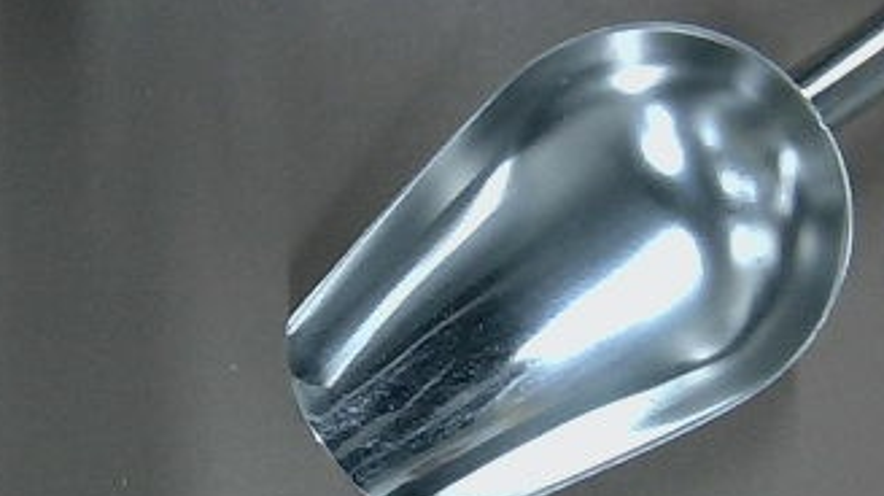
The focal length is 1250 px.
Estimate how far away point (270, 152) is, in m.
0.338
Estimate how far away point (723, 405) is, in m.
0.308
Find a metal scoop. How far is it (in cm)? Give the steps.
Position in the image: (618, 254)
Edges: (614, 28), (847, 261)
Size in the image = sqrt((847 - 614)**2 + (261 - 28)**2) = 330 px
True size ~ 7.9 cm
Distance = focal length * true size / size in the image = 1250 * 7.9 / 330 = 29.9 cm
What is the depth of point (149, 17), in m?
0.337
